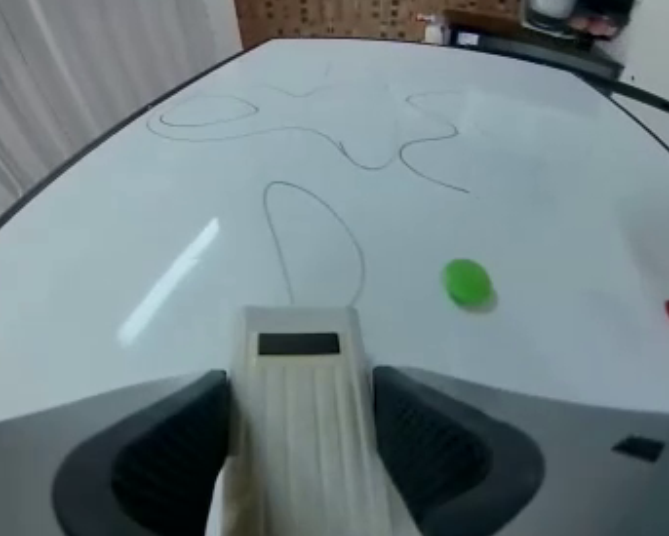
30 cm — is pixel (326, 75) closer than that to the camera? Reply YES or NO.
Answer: NO.
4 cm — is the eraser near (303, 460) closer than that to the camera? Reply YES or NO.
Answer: NO.
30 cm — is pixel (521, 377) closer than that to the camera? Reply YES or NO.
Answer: YES.
